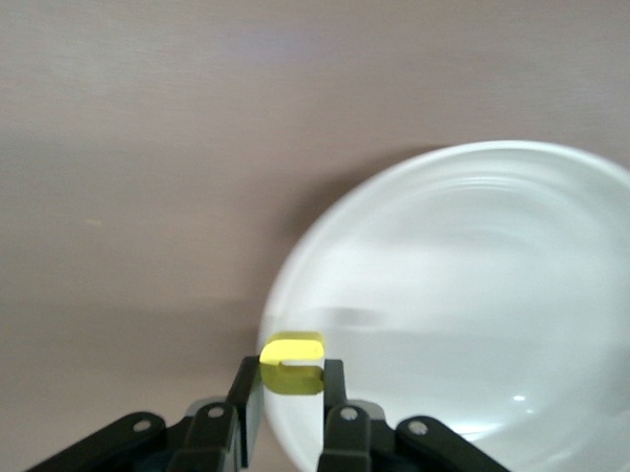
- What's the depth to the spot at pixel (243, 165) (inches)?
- 7.3 inches
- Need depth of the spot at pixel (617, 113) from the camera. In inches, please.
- 7.0 inches
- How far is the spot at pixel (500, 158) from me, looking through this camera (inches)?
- 6.5 inches
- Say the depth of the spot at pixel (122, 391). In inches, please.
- 8.4 inches
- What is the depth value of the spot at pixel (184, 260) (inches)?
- 7.7 inches
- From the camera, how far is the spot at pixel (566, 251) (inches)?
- 7.4 inches
